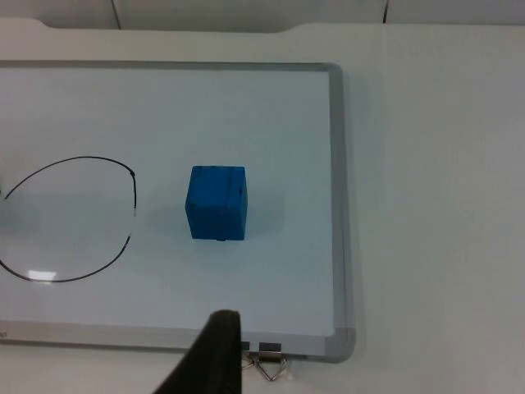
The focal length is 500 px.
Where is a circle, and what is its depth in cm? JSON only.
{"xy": [66, 218], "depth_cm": 49.6}
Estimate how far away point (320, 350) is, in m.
0.396
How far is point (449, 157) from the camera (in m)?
0.530
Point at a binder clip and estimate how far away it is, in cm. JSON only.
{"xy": [267, 364], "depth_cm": 39.8}
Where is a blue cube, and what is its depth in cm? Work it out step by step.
Pixel: (216, 203)
Opposite edges: (216, 166), (216, 240)
Size in pixels = 240 − 166 = 74 px
Real size ≈ 6.9 cm
Distance = focal length × real size / size in pixels = 500 × 6.9 / 74 = 46.6 cm
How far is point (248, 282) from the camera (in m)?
0.438
